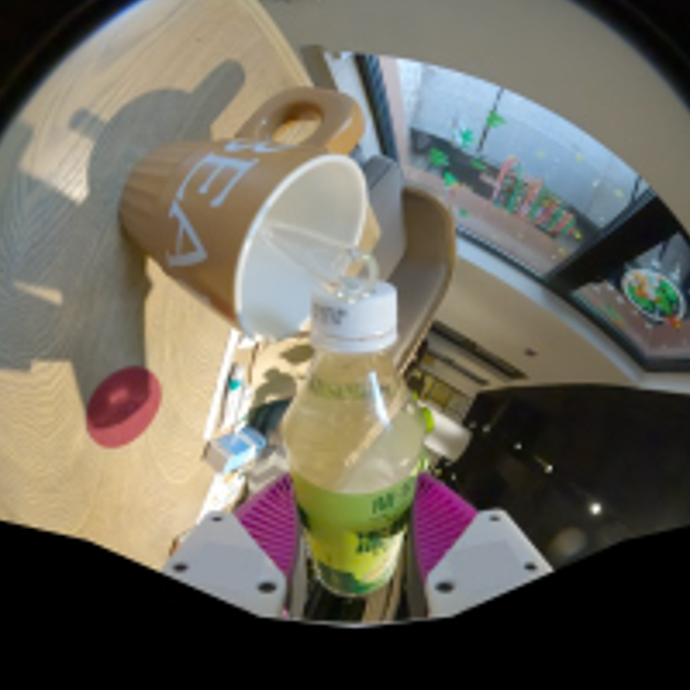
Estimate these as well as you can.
Input: Which one is deeper in the image, the spot at pixel [167, 529] or the tan paper cup at [253, 205]?
Output: The spot at pixel [167, 529] is more distant.
Input: Can you tell how far the point at [122, 405] is from the camera (m)? A rough figure will do.
Output: Roughly 0.2 m.
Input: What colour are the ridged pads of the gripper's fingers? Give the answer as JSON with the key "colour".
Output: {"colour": "magenta"}
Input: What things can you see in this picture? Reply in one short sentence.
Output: I can see a bottle in a gripper, a large cup with a handle, a round flat disc, a wooden surface, a chair and a window.
Input: Of the two, the spot at pixel [470, 301] and the spot at pixel [405, 160], which is closest to the camera?
Output: It's the spot at pixel [405, 160].
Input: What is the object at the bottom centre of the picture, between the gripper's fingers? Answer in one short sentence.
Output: It is a plastic drink bottle with a label.
